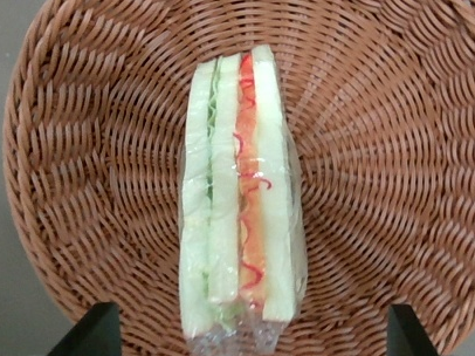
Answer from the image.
Should the hand be moved left or right to match up with the sandwich at <239, 200>? Answer: left
Would moving the gripper 21 mm in its pointing direction leave it still before the sandwich at <239, 200>? Answer: yep
